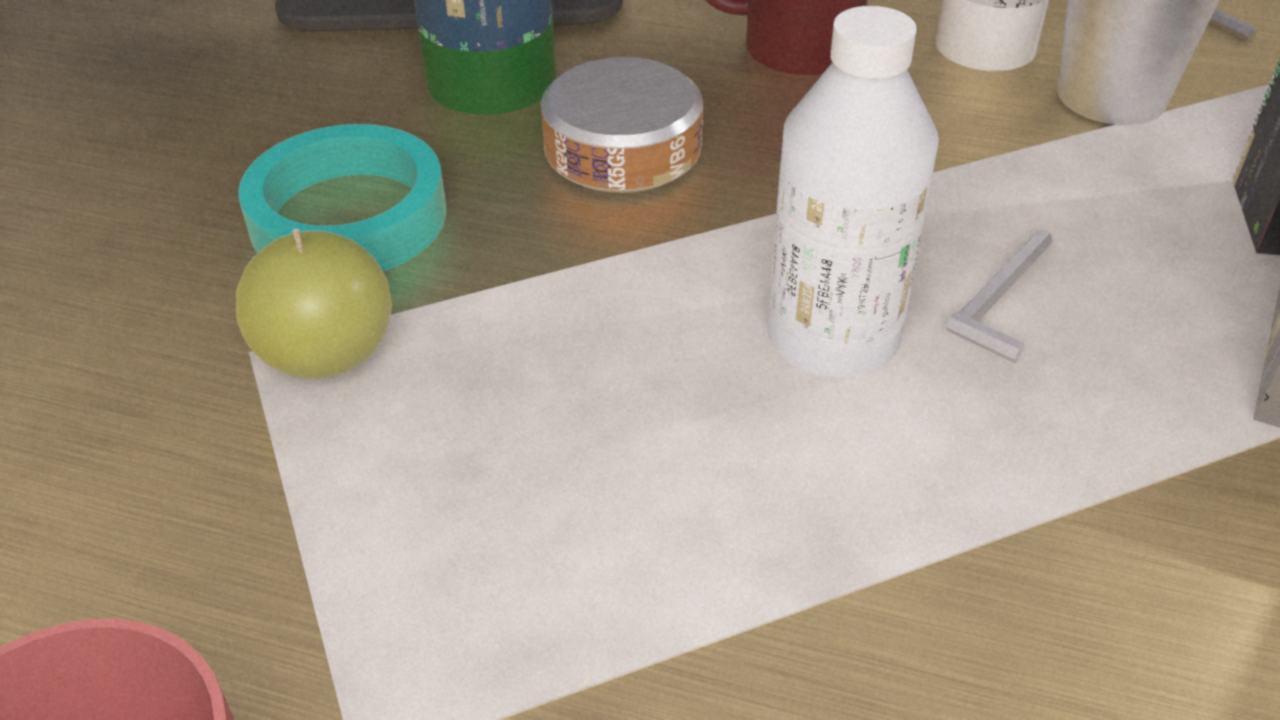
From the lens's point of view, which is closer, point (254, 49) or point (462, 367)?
point (462, 367)

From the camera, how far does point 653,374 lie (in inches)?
21.09

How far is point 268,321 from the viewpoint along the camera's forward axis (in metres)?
0.496

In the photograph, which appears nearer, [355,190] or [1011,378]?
[1011,378]

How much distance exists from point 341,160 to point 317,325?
0.174 m

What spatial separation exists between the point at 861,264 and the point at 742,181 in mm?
166

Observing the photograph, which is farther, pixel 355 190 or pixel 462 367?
pixel 355 190

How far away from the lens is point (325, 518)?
1.571 ft

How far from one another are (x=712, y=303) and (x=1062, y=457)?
169mm

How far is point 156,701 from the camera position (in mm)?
380

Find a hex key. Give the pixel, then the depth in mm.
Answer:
(990, 295), 558 mm

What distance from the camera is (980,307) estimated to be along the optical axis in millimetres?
553

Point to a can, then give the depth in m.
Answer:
[622, 124], 0.619 m

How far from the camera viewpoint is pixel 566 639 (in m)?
0.438

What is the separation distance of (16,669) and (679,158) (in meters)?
0.394

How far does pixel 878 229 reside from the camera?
0.478m

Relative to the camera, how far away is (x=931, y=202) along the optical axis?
625mm

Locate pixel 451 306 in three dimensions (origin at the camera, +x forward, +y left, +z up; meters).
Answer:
(0.570, 0.088, 0.025)

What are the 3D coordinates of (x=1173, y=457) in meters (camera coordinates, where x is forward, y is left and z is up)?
(0.498, -0.217, -0.040)
